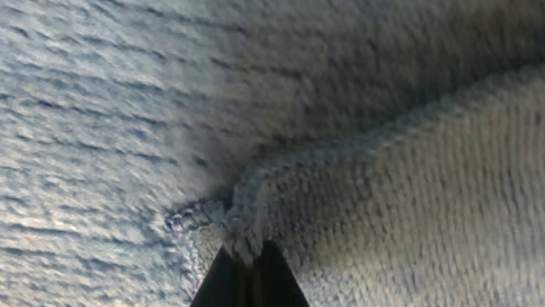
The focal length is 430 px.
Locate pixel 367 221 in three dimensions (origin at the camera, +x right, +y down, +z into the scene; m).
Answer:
(0.022, 0.015, 0.102)

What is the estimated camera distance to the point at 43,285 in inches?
4.06

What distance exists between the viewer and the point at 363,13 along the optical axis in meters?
0.080

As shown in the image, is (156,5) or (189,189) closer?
(156,5)

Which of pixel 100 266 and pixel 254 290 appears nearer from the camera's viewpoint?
pixel 254 290

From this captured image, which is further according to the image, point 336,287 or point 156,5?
point 336,287

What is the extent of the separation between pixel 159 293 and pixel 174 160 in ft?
0.126

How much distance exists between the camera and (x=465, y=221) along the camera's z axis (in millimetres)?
106

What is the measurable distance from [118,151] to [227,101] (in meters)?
0.026

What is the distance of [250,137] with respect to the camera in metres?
0.090

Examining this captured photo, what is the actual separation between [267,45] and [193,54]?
0.014 metres

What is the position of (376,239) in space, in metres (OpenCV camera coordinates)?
(0.025, 0.020, 0.105)

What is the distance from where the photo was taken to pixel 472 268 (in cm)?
11.3

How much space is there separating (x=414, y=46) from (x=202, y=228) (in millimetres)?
60

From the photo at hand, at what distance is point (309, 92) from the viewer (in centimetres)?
8.6

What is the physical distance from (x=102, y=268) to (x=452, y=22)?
0.095m

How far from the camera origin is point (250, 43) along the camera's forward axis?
3.14 inches

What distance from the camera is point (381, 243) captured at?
0.106m

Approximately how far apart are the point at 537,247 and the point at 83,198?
111 millimetres

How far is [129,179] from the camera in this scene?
0.091 m

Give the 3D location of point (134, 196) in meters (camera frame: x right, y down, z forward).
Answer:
(-0.031, 0.009, 0.094)
